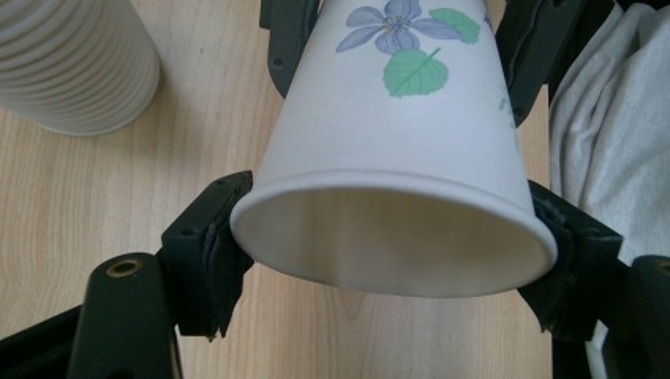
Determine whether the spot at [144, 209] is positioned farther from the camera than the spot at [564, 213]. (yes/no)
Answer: Yes.
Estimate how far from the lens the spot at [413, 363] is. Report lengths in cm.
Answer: 19.0
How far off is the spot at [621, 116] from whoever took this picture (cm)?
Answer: 21.6
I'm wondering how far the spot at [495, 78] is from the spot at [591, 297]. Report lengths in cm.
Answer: 5.1
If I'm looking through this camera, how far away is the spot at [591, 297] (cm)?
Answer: 7.2
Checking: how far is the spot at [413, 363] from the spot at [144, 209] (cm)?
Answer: 16.6
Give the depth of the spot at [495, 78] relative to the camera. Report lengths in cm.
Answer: 7.3
